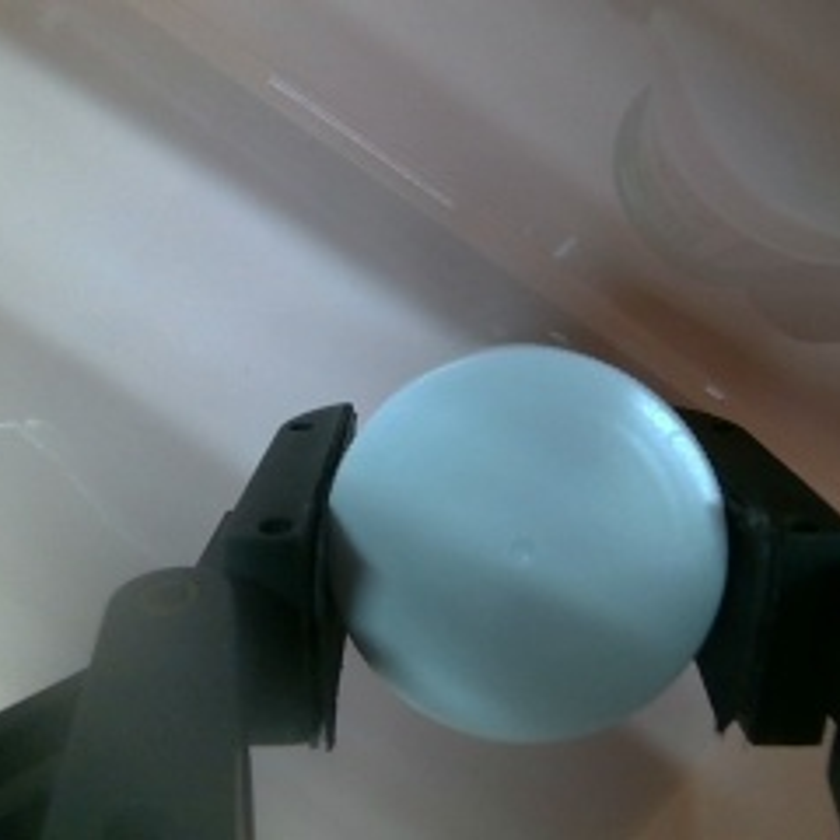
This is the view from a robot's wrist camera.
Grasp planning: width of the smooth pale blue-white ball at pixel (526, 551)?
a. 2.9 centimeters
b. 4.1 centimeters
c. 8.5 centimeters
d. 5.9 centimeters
b. 4.1 centimeters

